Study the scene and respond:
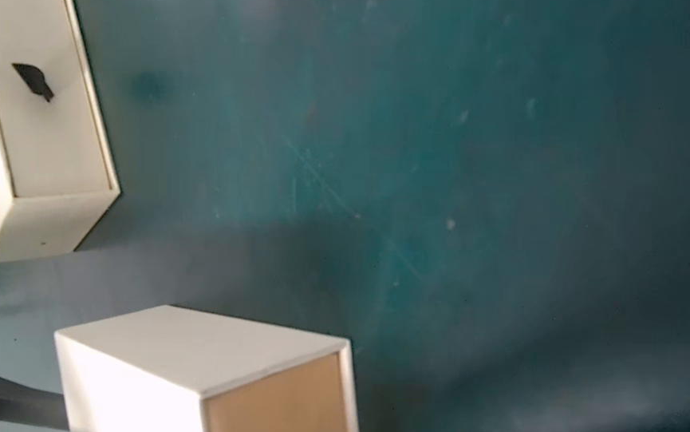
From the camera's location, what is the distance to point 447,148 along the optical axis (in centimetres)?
9.5

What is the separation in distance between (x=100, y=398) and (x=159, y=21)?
10.4 centimetres

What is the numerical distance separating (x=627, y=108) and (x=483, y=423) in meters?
0.05

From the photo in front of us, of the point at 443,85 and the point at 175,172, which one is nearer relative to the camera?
the point at 443,85

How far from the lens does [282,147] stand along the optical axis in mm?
127

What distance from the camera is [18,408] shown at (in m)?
0.17

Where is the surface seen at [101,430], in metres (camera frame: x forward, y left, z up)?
(0.136, 0.067, -0.055)

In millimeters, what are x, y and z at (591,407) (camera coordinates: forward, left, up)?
(79, -36, -26)

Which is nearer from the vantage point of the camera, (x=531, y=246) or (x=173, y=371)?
(x=531, y=246)

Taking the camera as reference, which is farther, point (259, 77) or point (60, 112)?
point (60, 112)

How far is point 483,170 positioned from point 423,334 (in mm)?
30

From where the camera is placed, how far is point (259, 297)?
0.452 ft

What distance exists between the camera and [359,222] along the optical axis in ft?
0.36

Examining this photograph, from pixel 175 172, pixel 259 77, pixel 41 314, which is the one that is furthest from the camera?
pixel 41 314

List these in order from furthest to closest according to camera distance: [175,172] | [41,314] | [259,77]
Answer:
[41,314]
[175,172]
[259,77]

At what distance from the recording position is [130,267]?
198mm

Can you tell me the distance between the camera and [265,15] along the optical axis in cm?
12.8

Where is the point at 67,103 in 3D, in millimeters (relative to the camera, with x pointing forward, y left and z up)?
(199, 104, 38)

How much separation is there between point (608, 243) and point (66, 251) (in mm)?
238

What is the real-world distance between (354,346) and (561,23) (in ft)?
0.22

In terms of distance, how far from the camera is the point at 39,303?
30.7 cm

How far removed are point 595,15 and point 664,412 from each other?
49mm

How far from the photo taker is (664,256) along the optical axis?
72 millimetres
